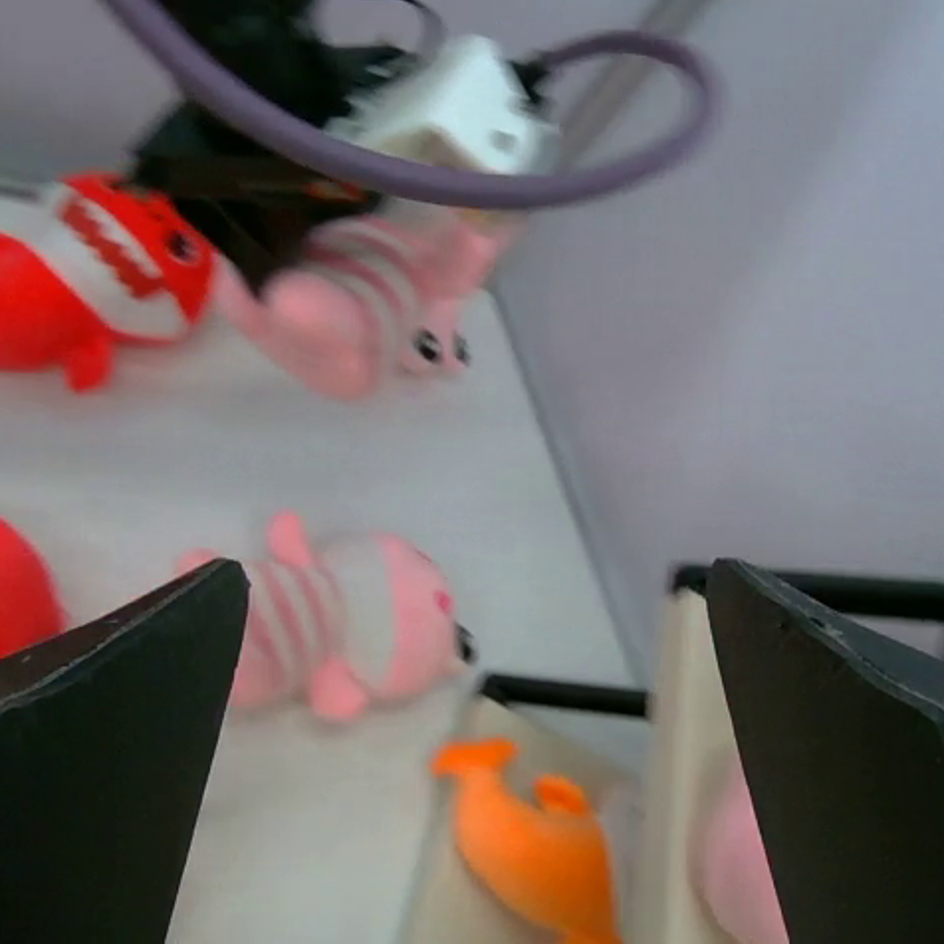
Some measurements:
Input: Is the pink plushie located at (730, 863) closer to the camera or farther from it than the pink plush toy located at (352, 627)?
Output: Closer
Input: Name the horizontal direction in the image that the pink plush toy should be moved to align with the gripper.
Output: Right
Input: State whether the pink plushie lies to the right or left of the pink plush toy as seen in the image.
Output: Right
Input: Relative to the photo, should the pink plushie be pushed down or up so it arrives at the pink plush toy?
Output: Up
